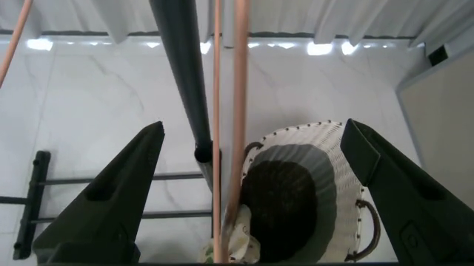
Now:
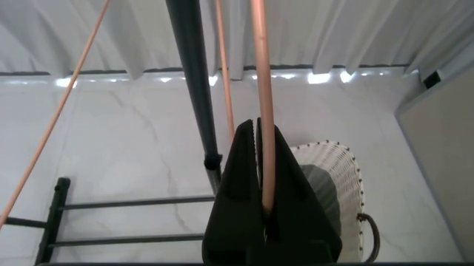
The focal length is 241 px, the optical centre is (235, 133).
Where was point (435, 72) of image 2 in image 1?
[441, 47]
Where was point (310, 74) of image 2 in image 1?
[311, 44]
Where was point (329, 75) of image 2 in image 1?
[330, 46]
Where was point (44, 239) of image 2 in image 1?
[25, 215]
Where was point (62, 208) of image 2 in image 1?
[43, 183]
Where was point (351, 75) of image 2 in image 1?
[354, 47]
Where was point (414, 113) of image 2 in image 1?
[416, 91]
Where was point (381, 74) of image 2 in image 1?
[384, 46]
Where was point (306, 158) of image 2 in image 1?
[305, 138]
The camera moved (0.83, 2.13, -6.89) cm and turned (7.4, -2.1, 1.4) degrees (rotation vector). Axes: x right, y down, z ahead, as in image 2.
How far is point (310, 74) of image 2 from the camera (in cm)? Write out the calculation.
Match in image 1: (311, 44)
Lens distortion: small
Corrected for the turn = (311, 44) rotated by (-7.4, 2.1, -1.4) degrees = (316, 75)
Shift in x = 316 - 310 = 6 px, too small to triangulate
Depth ≈ 138.1 cm
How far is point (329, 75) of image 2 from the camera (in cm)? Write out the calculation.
Match in image 1: (330, 46)
Lens distortion: small
Corrected for the turn = (330, 46) rotated by (-7.4, 2.1, -1.4) degrees = (335, 76)
Shift in x = 335 - 329 = 6 px, too small to triangulate
Depth ≈ 138.5 cm
